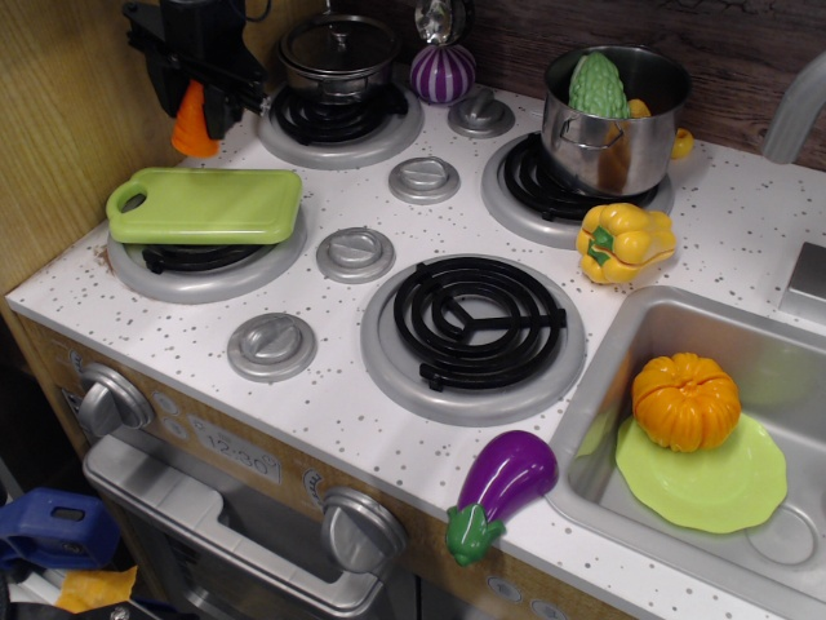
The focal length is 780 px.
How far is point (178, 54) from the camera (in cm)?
46.5
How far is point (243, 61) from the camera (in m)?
0.467
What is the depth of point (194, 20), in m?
0.439
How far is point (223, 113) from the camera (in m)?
0.485
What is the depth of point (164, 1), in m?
0.441
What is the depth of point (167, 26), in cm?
45.5
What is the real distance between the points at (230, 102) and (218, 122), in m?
0.017
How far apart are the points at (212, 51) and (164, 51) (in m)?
0.040
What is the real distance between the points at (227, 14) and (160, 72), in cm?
6.0
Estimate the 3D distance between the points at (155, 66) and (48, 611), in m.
0.340
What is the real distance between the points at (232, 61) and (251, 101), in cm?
2.5
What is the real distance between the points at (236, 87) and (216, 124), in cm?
3.1
